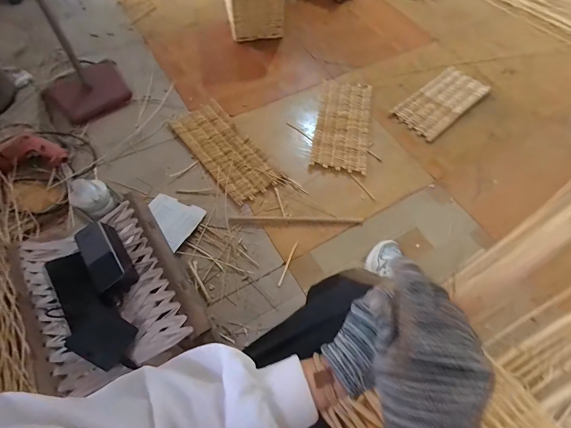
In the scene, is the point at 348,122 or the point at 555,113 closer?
the point at 348,122

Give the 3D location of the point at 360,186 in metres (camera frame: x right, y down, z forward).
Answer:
(0.258, -0.094, 1.113)

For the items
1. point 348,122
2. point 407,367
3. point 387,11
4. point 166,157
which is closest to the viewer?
point 407,367

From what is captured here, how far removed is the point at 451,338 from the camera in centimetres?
20.9

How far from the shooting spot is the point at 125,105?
1326 mm

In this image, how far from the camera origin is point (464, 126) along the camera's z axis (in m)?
1.290

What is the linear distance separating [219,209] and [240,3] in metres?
0.926

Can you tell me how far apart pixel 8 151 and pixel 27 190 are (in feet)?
0.520

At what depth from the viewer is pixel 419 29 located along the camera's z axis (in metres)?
1.834

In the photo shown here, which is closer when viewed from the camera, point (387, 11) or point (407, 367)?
point (407, 367)

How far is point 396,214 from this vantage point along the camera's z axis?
3.520 ft

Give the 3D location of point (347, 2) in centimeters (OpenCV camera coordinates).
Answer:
(34.6, -116.9, 179.5)

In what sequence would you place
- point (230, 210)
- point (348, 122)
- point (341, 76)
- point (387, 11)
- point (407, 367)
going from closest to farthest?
1. point (407, 367)
2. point (230, 210)
3. point (348, 122)
4. point (341, 76)
5. point (387, 11)

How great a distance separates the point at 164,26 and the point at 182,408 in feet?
5.641

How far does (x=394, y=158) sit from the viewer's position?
1.194 m

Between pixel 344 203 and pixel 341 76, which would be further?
pixel 341 76

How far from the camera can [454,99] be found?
1.378 metres

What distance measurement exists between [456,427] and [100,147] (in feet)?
4.313

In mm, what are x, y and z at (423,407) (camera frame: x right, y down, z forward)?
(86, 120, 202)

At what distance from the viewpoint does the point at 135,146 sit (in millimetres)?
1190

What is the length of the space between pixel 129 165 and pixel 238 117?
18.30 inches

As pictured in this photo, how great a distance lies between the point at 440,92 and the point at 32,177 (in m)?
1.615

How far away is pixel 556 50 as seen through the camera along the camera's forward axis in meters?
1.770
